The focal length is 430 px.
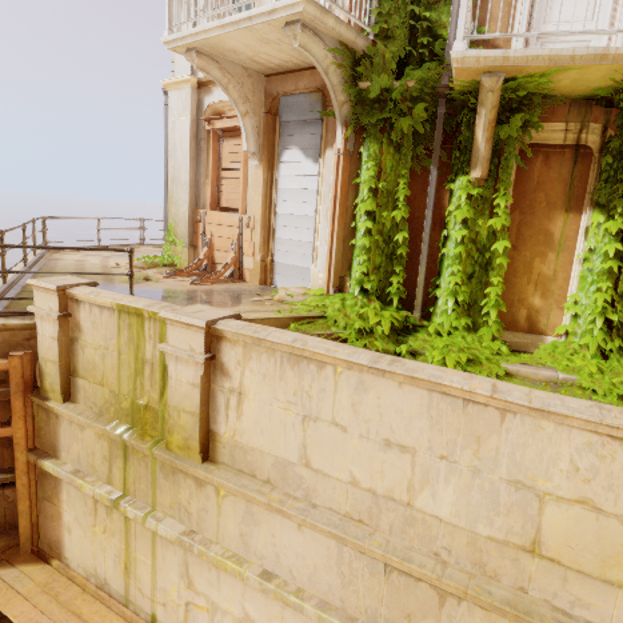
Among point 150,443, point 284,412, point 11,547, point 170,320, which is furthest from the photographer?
point 11,547

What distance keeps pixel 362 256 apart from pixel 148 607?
5970mm

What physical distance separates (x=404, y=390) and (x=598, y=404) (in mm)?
1341

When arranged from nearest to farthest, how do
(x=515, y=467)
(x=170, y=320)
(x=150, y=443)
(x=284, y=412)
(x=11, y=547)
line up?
(x=515, y=467) → (x=284, y=412) → (x=170, y=320) → (x=150, y=443) → (x=11, y=547)

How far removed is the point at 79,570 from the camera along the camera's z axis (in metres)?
6.14

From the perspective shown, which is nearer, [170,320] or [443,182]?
[170,320]

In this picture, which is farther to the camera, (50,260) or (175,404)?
(50,260)

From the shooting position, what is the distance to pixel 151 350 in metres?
4.89

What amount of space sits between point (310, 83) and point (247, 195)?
2.83m

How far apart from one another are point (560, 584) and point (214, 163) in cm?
1040

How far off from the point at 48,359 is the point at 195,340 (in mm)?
2631

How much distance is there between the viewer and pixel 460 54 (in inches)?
214

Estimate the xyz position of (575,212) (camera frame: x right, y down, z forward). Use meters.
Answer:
(4.52, -1.69, 6.98)

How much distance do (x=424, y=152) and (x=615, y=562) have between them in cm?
651

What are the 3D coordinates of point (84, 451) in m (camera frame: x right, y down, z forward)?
(-2.83, 1.75, 5.63)

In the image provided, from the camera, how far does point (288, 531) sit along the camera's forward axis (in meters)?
4.11

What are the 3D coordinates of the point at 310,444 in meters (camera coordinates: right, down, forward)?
(0.00, 1.21, 3.96)

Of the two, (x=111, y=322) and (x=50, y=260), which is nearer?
(x=111, y=322)

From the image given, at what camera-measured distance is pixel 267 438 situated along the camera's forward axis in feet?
13.8

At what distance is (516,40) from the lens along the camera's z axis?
661 centimetres

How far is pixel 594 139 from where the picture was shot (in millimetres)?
6584

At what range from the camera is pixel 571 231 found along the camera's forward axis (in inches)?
278

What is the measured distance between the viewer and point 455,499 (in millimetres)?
3334
